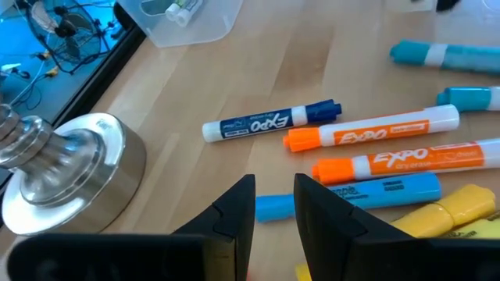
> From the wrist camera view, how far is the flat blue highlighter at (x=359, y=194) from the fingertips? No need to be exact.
3 inches
